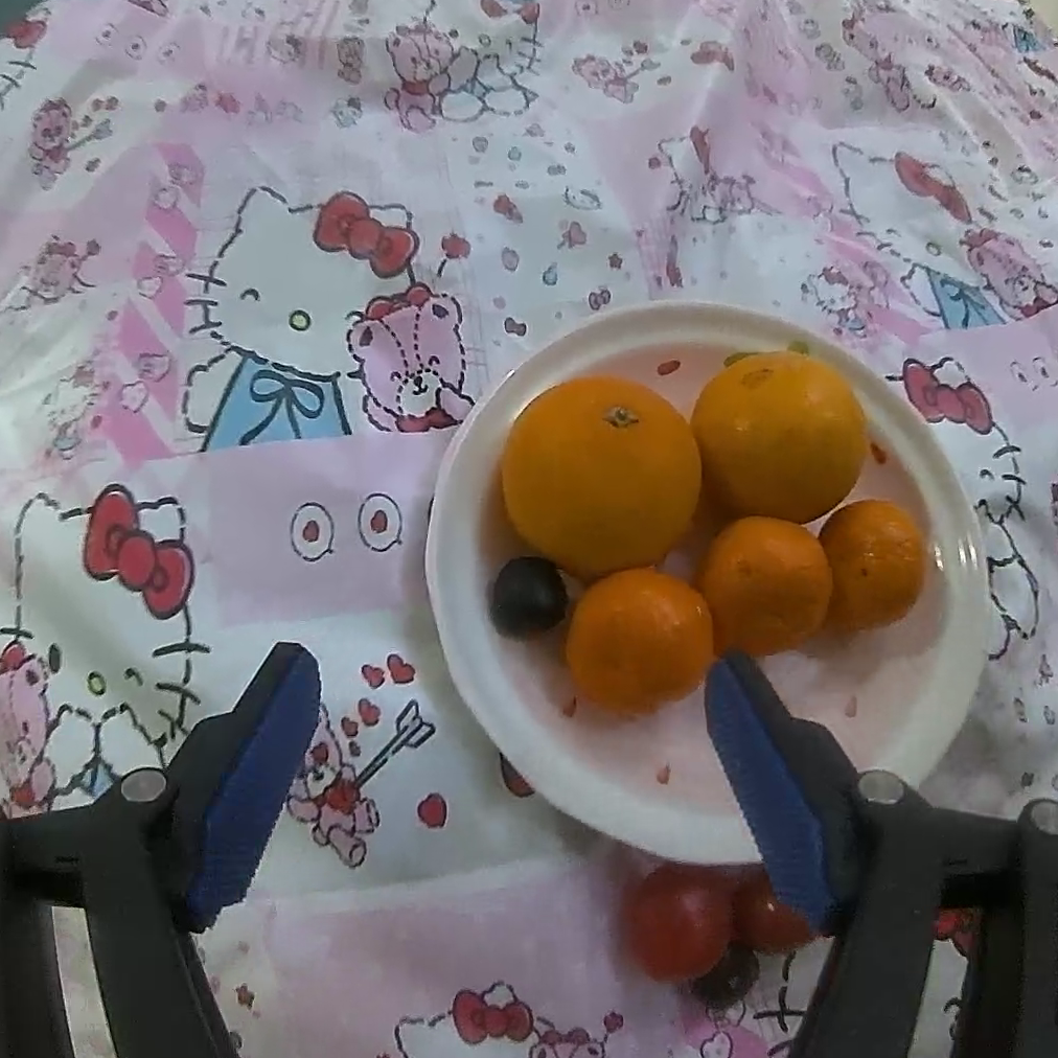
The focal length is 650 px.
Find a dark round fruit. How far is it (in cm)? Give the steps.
Pixel: (526, 600)
Edge pixels: (529, 556), (529, 636)
Span in pixels = 636 - 556 = 80 px
True span ≈ 2.4 cm
Depth = focal length × true span / span in pixels = 650 × 2.4 / 80 = 19.5 cm
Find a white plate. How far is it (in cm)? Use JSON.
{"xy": [892, 694], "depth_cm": 18.5}
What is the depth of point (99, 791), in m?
0.152
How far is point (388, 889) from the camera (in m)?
0.157
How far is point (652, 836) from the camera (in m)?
0.154
